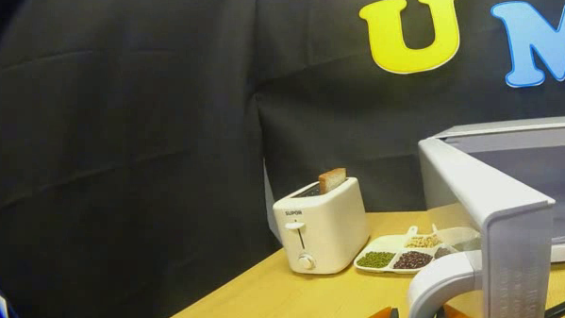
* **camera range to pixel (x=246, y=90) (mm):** 1102
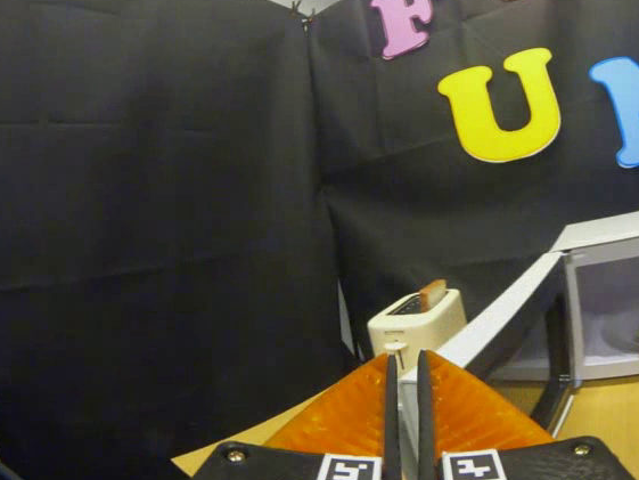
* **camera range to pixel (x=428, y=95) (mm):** 917
